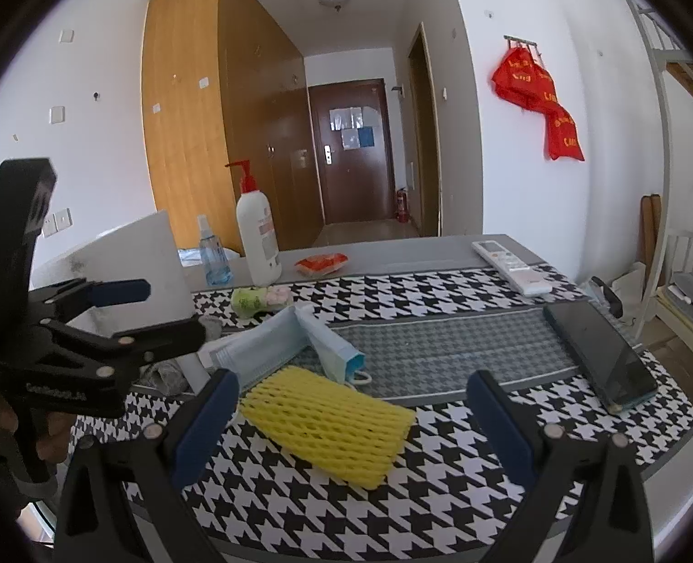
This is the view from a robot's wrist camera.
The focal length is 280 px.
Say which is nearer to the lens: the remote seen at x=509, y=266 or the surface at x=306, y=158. The remote seen at x=509, y=266
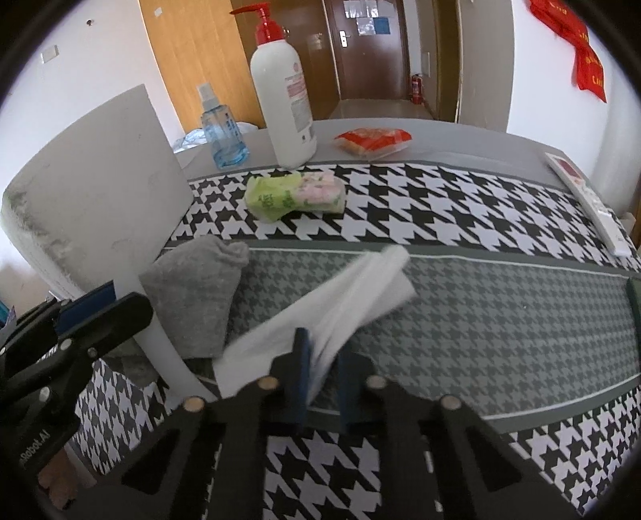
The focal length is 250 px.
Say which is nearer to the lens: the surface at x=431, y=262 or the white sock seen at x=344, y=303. The white sock seen at x=344, y=303
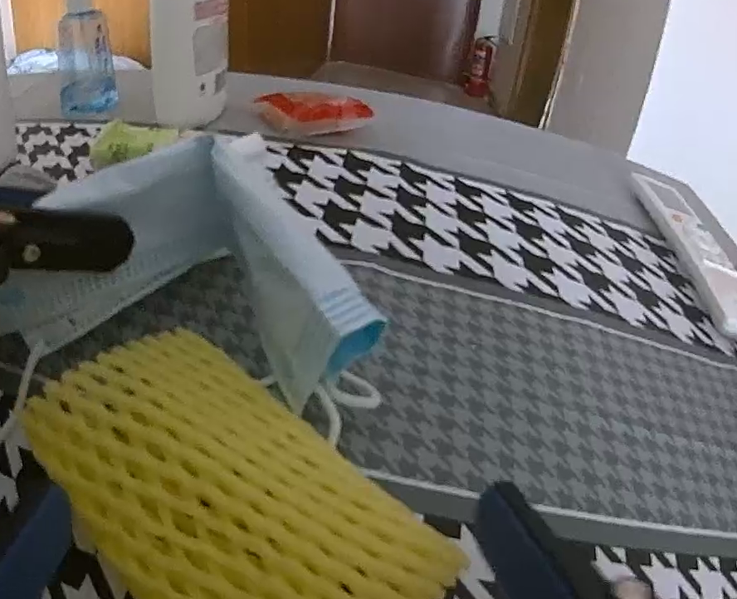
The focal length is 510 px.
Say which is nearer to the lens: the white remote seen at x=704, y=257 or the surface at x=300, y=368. The surface at x=300, y=368
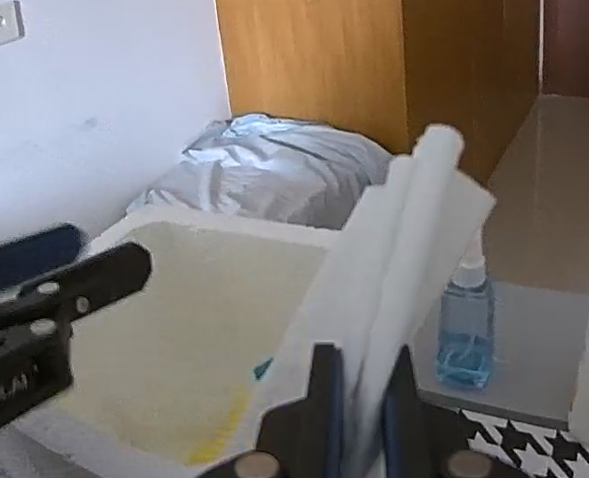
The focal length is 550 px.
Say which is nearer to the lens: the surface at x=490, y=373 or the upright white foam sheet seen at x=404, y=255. The upright white foam sheet seen at x=404, y=255
